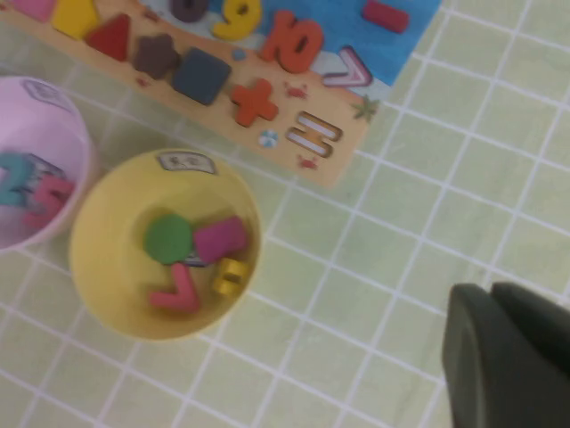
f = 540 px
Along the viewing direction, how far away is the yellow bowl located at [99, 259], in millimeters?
360 mm
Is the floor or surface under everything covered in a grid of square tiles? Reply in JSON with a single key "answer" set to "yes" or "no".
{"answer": "yes"}
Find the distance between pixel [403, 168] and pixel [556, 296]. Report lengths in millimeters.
130 mm
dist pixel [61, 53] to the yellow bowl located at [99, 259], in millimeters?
177 mm
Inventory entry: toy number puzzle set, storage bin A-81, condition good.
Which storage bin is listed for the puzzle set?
bin A-81
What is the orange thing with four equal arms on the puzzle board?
a plus sign
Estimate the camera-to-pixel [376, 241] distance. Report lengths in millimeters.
373 mm
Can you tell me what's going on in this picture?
A yellow bowl and a pink bowl holding small colourful pieces sit on a pale tiled surface beside a colourful board of numbers and shapes, with a dark gripper part at the lower right.
